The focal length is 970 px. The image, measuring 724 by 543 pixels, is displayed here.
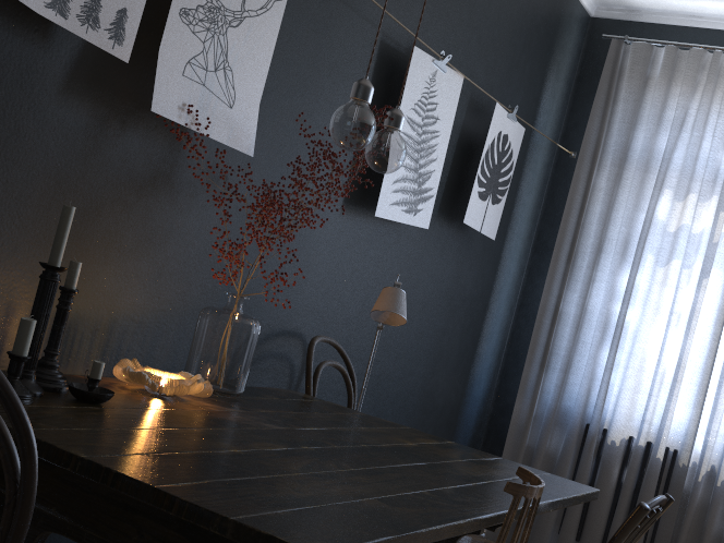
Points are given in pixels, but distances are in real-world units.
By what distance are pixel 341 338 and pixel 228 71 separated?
1374 mm

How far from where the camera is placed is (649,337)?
4862 mm

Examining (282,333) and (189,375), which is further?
(282,333)

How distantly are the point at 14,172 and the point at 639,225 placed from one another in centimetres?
348

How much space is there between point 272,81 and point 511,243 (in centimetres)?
236

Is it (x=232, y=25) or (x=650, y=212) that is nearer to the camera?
(x=232, y=25)

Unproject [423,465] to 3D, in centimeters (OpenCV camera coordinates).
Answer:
(16, 49, 244)

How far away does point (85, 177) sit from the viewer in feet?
8.36

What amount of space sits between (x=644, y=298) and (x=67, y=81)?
335cm

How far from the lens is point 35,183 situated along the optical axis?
2.42m

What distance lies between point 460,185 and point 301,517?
3.03 m

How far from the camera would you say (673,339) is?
4818 mm

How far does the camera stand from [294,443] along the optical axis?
2.29m

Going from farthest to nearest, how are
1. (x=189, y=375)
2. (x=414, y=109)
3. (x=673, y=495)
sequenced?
(x=673, y=495) → (x=414, y=109) → (x=189, y=375)

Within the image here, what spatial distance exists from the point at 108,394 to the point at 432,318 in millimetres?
2479

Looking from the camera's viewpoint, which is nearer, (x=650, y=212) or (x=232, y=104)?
(x=232, y=104)

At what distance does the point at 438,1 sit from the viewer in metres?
3.92

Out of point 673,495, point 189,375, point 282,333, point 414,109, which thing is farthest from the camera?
point 673,495

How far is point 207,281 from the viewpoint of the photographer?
3.06 meters

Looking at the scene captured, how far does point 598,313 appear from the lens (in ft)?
16.5

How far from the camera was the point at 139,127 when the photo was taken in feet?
8.76

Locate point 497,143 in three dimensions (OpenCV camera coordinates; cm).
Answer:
(63, -59, 445)

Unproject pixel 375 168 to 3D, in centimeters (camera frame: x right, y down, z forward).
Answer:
(4, -27, 255)
